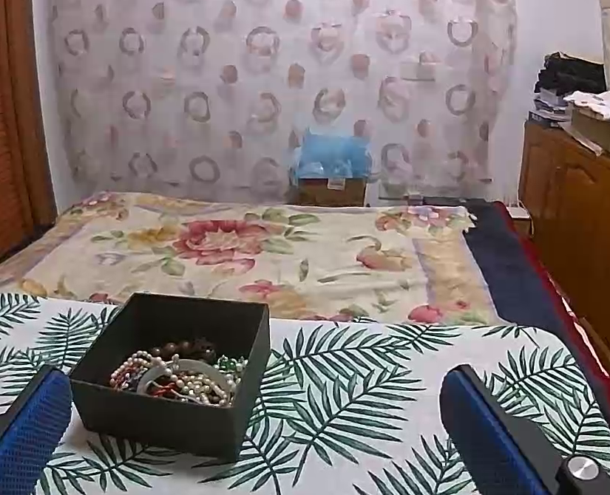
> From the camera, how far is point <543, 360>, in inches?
15 in
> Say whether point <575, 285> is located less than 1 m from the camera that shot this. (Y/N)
N
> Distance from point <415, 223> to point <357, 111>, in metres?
0.90 m
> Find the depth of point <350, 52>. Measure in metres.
1.99 m
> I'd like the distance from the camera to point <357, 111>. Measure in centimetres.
210 cm
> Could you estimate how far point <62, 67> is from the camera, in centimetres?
199 cm
